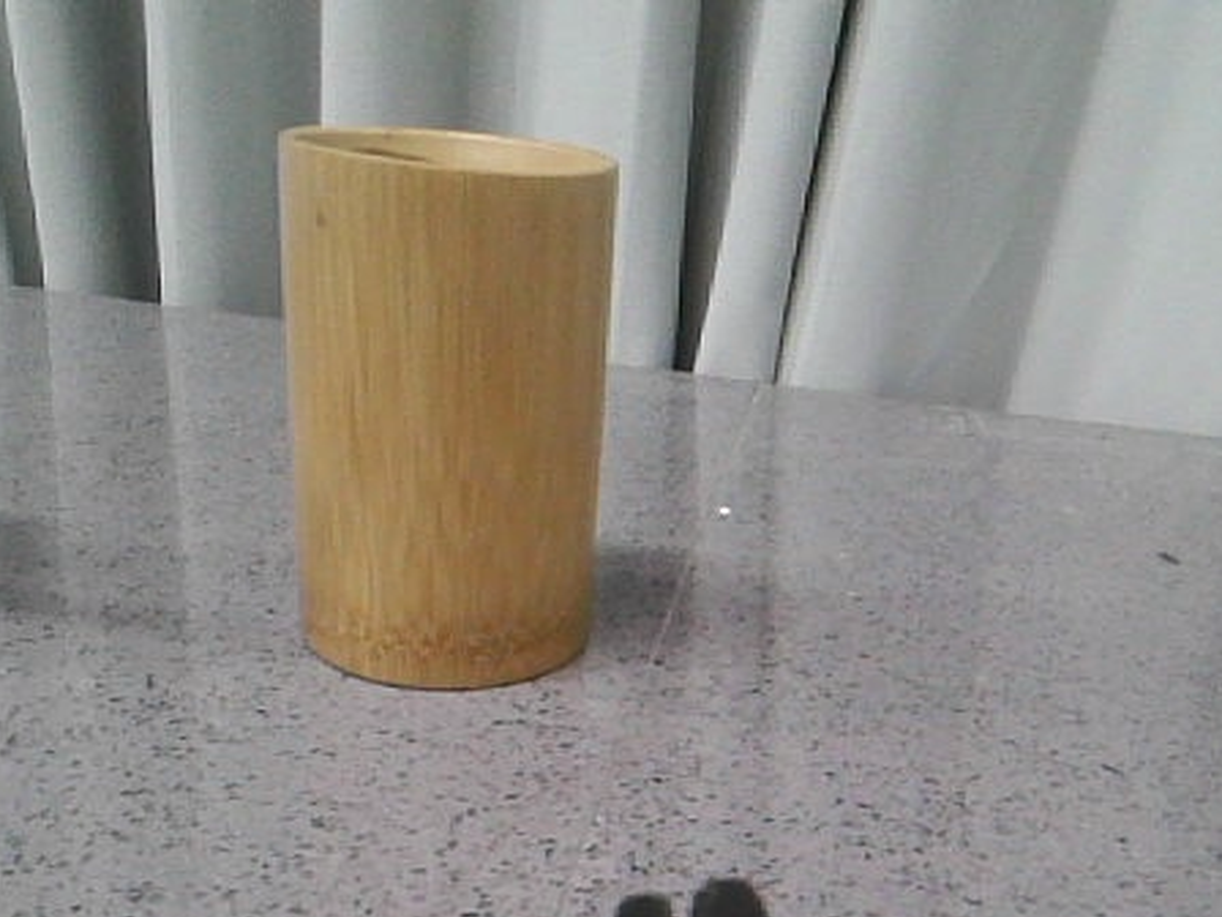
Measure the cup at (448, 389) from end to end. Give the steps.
Real size ≈ 14.8 cm
Edge pixels: (448, 132), (448, 686)
Size in pixels = 686 - 132 = 554 px
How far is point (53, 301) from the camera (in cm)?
68.2
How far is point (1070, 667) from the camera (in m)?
0.396
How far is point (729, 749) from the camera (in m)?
0.332
